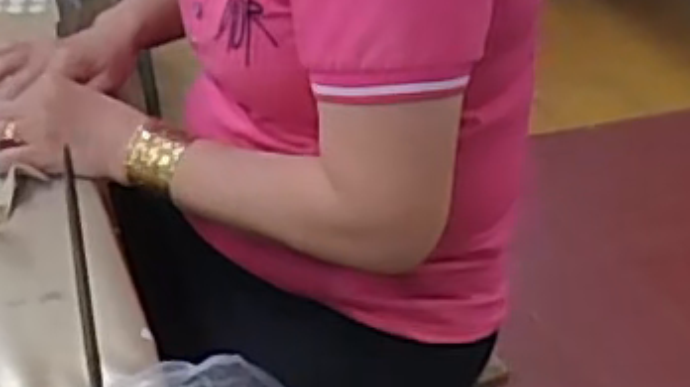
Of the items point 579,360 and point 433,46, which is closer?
point 433,46

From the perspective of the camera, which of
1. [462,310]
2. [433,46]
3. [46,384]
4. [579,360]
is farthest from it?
[579,360]

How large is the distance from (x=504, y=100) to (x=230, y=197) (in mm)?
210

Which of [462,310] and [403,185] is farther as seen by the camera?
[462,310]

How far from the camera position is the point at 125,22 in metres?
0.938

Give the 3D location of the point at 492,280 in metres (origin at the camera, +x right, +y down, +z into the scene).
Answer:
(0.109, 0.065, 0.870)

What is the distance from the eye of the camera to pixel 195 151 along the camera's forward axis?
0.773 metres

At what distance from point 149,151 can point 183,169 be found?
0.139 ft

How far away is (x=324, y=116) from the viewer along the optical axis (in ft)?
2.288

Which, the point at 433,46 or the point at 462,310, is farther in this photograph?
the point at 462,310

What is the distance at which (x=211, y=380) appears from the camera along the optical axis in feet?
2.015

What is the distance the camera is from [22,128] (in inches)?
30.62

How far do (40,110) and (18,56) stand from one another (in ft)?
0.325

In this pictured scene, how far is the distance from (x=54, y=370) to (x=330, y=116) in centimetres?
22.8

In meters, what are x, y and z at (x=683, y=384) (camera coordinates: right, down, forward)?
(0.503, 0.286, 1.795)

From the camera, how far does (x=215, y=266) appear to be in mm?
833

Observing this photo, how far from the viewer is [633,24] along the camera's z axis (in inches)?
101.56

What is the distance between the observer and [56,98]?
0.786 metres

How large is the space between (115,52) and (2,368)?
0.375m

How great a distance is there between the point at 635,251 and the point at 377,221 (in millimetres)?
1438

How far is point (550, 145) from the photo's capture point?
7.554ft

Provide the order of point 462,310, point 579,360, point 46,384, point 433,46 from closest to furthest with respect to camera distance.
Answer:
point 46,384 → point 433,46 → point 462,310 → point 579,360

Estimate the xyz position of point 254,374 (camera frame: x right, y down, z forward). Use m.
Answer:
(-0.055, 0.109, 0.675)
